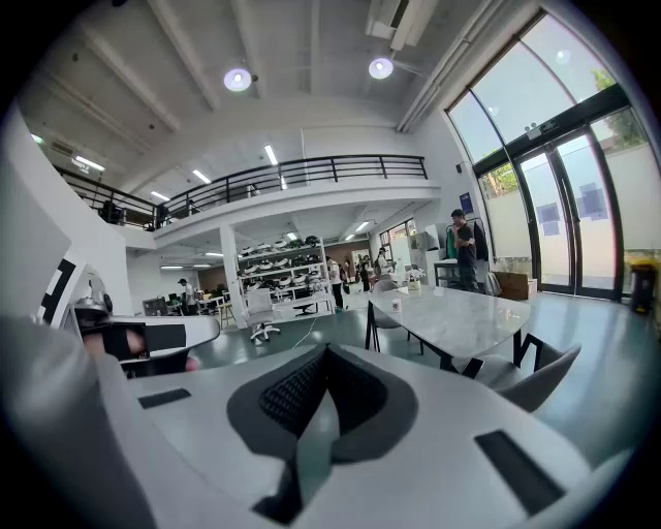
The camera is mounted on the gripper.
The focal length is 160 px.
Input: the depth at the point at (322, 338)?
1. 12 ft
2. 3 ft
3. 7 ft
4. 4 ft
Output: 3
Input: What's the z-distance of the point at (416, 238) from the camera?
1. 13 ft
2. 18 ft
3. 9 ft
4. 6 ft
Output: 1
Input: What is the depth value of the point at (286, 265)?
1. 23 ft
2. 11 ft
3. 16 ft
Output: 2
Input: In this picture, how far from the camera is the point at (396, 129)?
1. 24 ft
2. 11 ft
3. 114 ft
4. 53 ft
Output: 2
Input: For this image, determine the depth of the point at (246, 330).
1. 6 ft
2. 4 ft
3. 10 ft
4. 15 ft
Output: 3
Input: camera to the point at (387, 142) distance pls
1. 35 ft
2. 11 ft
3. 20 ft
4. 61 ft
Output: 2
